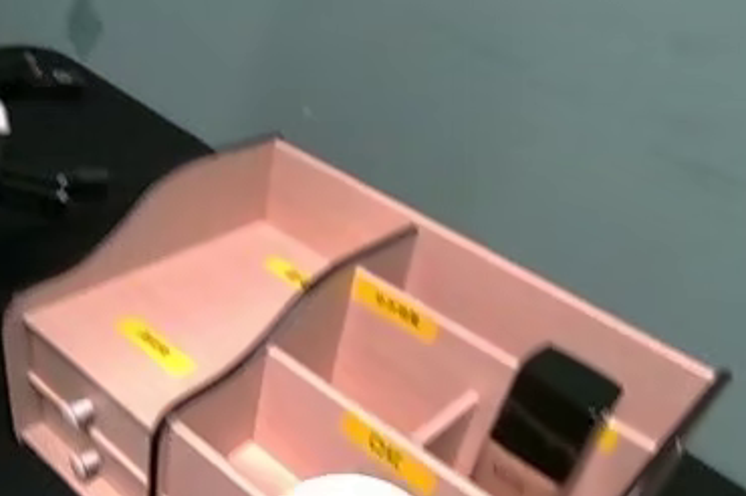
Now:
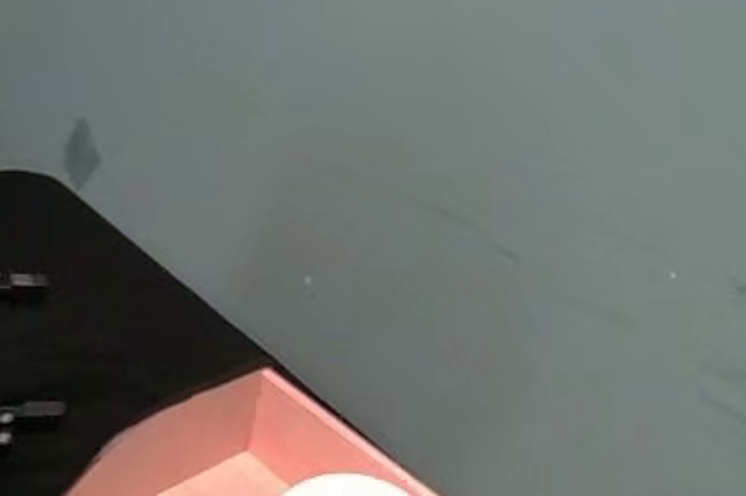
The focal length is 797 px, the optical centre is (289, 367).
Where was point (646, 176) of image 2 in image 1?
out of view
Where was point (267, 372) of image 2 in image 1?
[278, 142]
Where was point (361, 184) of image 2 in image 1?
[351, 6]
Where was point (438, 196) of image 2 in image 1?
[420, 6]
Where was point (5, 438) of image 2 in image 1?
[62, 196]
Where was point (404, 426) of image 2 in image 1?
hidden
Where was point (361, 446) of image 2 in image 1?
[370, 194]
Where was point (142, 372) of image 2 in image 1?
hidden
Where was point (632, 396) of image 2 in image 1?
[592, 162]
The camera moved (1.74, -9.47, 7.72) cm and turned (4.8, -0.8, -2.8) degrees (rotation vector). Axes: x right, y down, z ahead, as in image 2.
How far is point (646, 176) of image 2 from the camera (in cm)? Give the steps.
Same point in image 1: out of view, so can't triangulate
Depth ≈ 39.6 cm
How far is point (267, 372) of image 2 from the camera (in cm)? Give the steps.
Same point in image 1: (278, 142)
Lens distortion: small
With the camera's turn undone = (278, 142) rotated by (-4.8, 0.8, 2.8) degrees = (298, 213)
Shift in y = 213 − 372 = -159 px
Pixels from centre = 213 − 367 = -154 px
Depth = (focal length × move down − pixels from centre × move ahead) ÷ shift = (797 × (-9.47) − (-154) × 7.72) ÷ (-159) = (-7547.59 − (-1188.88)) ÷ (-159) = -6358.71 ÷ (-159) = 40.0 cm
